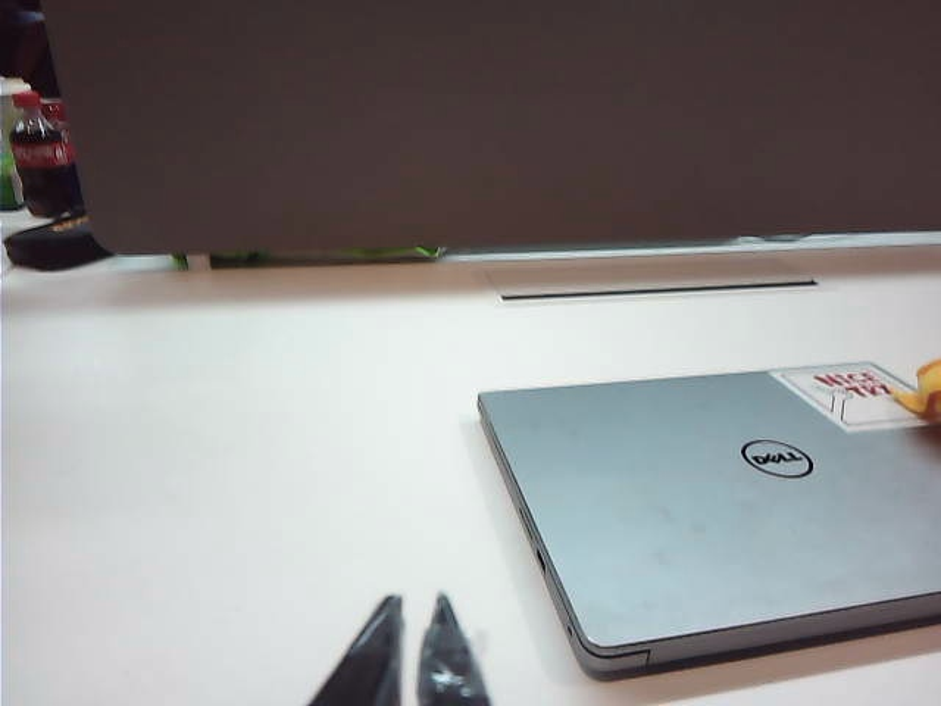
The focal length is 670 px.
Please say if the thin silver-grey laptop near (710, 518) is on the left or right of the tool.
Right.
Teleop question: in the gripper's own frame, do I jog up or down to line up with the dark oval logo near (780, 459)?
Down.
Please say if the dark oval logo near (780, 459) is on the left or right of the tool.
Right.
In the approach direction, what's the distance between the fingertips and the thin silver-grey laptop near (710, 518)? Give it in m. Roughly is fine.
0.20 m.
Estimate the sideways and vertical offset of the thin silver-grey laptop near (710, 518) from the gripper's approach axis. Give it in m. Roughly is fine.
0.13 m right / 0.17 m down.
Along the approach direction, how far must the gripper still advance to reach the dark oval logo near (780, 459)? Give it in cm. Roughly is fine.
26 cm.
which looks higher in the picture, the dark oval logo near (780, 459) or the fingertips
The dark oval logo near (780, 459).
